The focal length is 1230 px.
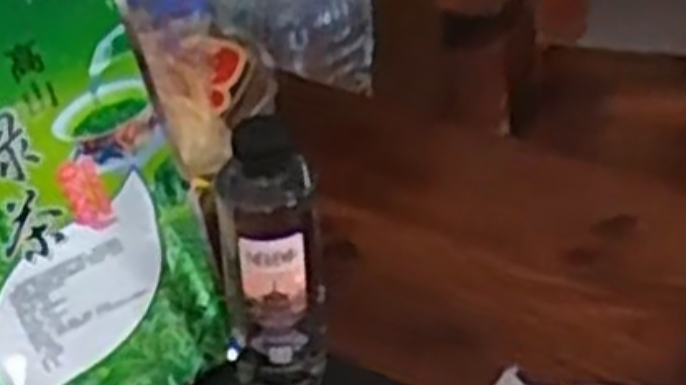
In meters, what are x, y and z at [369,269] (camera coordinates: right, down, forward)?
(0.016, 0.046, 0.747)

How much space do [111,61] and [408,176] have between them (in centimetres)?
25.2

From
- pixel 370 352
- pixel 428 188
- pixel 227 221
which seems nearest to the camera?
pixel 227 221

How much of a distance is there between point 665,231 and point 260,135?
0.299 meters

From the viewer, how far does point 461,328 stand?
0.730 m

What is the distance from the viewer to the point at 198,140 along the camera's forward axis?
2.421ft

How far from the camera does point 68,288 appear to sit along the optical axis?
2.237 feet

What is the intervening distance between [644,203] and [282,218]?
290 mm

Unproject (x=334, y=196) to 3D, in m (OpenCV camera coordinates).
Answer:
(-0.006, 0.003, 0.816)

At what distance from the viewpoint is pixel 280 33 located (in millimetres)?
1786

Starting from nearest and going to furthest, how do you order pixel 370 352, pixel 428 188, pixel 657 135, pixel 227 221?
pixel 227 221 < pixel 370 352 < pixel 428 188 < pixel 657 135

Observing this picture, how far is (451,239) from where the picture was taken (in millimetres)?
779

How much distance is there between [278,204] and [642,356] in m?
0.242

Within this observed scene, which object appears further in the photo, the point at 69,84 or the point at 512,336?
the point at 512,336

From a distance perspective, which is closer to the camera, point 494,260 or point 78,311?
point 78,311

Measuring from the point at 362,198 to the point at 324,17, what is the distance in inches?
38.75

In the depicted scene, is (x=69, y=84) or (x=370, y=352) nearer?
(x=69, y=84)

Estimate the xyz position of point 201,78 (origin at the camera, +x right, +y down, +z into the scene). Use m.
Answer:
(-0.092, -0.074, 0.797)

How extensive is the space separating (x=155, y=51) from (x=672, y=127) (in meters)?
0.742

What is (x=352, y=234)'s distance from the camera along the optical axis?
783 mm

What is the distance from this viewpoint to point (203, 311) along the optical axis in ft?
2.361

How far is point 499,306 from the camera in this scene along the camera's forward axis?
2.440 ft

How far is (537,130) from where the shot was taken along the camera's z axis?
131.4 cm
